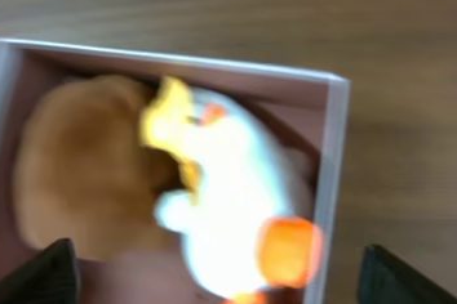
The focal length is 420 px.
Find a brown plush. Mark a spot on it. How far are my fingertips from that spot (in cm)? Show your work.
Where the fingertips would meet: pixel (225, 260), depth ≈ 9.5 cm
Brown plush: pixel (93, 179), depth ≈ 23.0 cm
Forward = object depth - fingertip depth = 23.0 - 9.5 = 13.5 cm
Right of the fingertips ≈ -7.3 cm
Down from the fingertips ≈ 0.6 cm
Straight-line distance = √(forward² + right² + down²) = √(13.5² + (-7.3)² + 0.6²) = 15.4 cm
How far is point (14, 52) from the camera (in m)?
0.243
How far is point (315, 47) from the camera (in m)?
0.286
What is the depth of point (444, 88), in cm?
26.4
